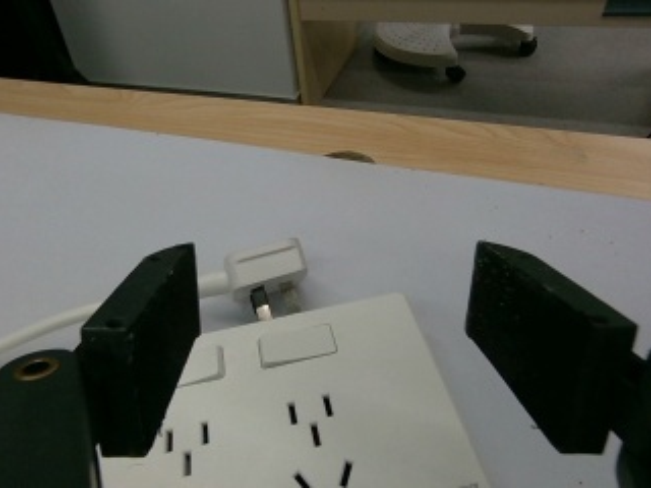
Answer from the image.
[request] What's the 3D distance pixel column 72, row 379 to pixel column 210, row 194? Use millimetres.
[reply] 233mm
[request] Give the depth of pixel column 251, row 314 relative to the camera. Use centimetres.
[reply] 21.7cm from the camera.
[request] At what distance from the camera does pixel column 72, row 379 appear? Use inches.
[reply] Depth: 2.4in.
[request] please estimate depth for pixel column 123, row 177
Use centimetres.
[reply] That's 30.6cm.
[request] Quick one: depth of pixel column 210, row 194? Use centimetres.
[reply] Looks like 28.5cm.
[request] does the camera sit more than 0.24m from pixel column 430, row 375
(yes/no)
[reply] no
